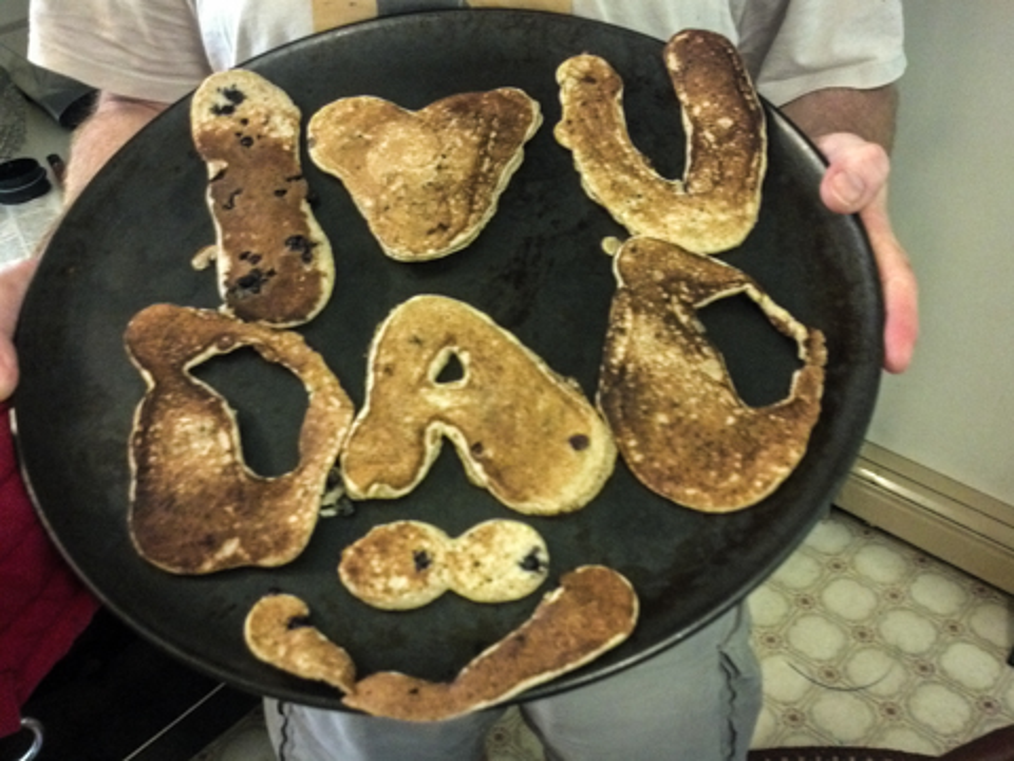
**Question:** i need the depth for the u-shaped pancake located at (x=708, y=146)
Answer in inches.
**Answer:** That's 25.5 inches.

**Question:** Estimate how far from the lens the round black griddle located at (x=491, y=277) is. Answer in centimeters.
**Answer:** Looks like 63.2 centimeters.

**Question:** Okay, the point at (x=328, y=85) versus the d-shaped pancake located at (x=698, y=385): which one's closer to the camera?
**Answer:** It looks like the d-shaped pancake located at (x=698, y=385) is nearer.

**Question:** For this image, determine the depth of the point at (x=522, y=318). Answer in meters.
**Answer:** Close to 0.620 meters.

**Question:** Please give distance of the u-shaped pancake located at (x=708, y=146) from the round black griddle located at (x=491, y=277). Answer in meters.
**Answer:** About 0.111 meters, straight-line.

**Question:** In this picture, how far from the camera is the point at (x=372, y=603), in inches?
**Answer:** Depth: 22.1 inches.

